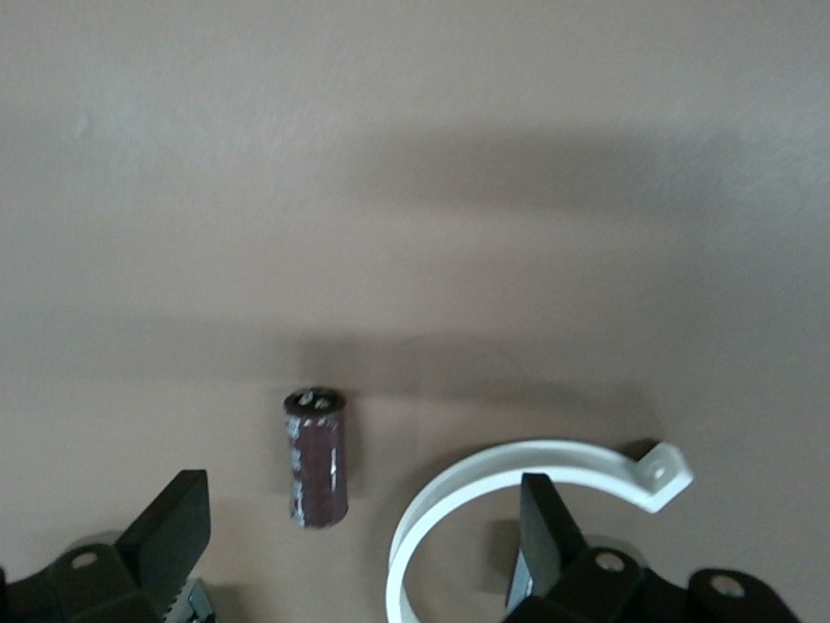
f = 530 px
If a vertical crop line were drawn between the capacitor and the clamp, which side, left or right, should you keep to retain the clamp?
A. left B. right
B
If someone said the camera shows the clamp on the gripper's left, would you agree or disagree?
A. agree B. disagree
B
